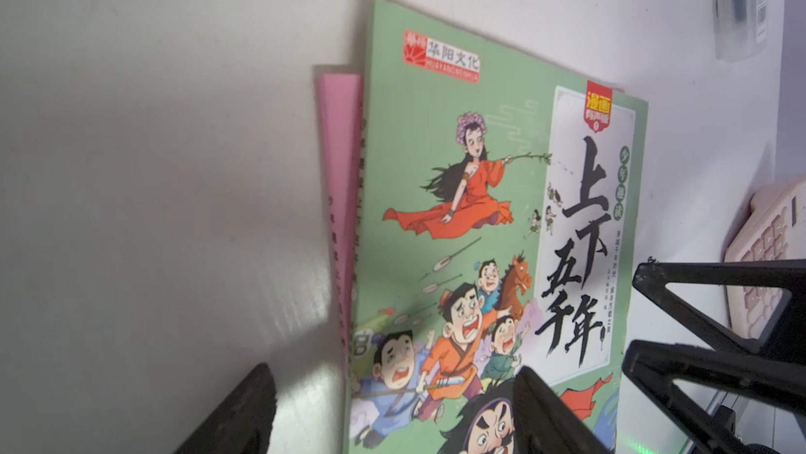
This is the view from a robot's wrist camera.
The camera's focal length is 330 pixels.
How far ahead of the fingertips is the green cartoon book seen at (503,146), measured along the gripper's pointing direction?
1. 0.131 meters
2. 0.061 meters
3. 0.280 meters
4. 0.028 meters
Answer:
2.
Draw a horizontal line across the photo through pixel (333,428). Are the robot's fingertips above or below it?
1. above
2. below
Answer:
1.
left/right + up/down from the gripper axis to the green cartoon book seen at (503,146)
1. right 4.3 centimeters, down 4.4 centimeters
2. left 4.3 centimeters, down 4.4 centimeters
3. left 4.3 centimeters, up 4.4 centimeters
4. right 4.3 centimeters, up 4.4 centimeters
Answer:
4.
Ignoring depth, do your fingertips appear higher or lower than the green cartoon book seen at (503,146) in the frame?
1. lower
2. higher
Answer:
1.
